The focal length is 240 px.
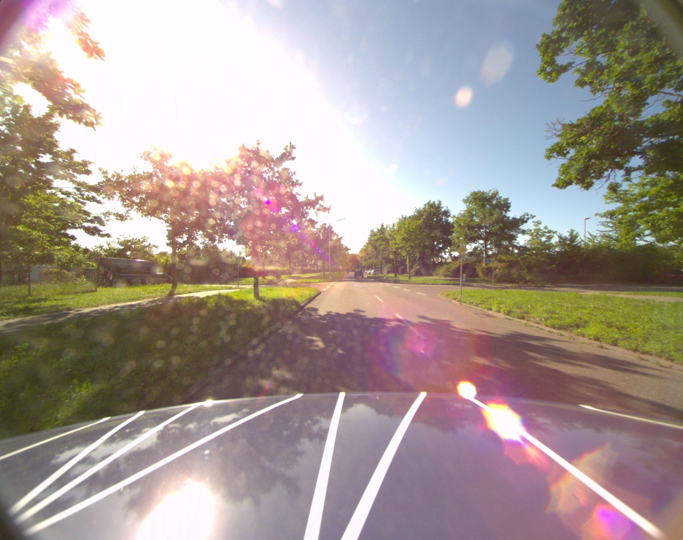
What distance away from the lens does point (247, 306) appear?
399 inches

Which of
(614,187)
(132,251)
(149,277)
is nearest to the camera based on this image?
(614,187)

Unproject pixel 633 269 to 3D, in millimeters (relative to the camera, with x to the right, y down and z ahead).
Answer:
(31055, -343, 25646)

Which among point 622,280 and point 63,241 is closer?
point 63,241

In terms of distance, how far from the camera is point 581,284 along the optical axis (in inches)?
1006

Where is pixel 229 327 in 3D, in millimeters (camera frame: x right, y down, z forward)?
(-3170, 1520, 6724)

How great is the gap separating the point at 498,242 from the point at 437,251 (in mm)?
15981

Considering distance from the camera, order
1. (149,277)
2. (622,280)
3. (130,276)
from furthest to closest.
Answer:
(622,280) > (149,277) > (130,276)

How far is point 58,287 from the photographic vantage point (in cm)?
1320

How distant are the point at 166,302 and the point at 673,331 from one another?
16993mm

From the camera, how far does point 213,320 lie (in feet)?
24.8

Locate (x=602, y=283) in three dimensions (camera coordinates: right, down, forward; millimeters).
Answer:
(27525, 1141, 25410)

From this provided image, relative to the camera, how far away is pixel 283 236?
41.7ft

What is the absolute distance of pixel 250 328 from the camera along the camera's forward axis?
6.32 m

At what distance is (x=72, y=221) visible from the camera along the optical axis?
1318 cm

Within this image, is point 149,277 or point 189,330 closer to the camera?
point 189,330

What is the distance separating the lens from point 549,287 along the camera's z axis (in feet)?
74.1

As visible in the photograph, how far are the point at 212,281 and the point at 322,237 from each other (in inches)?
740

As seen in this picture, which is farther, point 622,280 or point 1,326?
point 622,280

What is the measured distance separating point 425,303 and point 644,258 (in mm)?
30973

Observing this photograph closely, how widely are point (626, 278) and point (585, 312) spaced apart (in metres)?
27.1

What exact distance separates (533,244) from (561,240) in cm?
281

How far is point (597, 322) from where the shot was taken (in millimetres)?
7021
